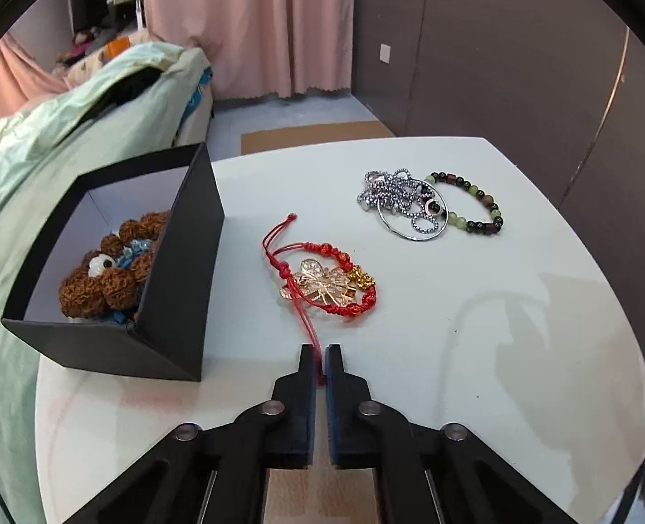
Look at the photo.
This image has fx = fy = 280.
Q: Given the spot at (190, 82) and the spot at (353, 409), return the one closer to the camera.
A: spot at (353, 409)
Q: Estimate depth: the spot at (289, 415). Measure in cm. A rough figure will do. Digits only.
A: 7
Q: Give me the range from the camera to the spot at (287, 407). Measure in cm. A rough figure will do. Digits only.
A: 7
